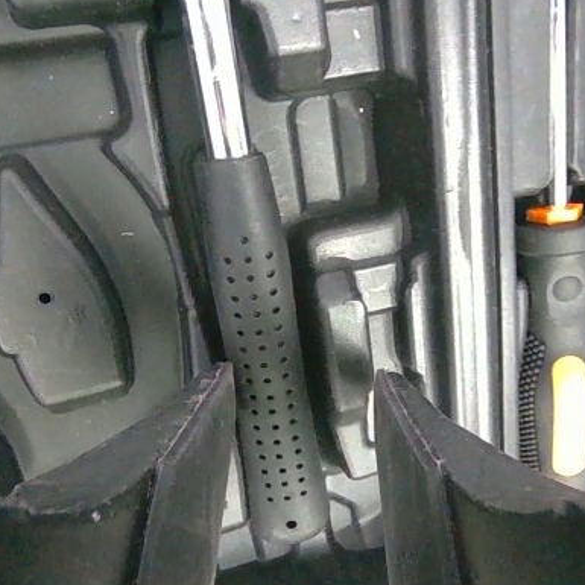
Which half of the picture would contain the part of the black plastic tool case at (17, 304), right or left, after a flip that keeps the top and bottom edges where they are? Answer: right
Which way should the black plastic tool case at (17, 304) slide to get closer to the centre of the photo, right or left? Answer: right
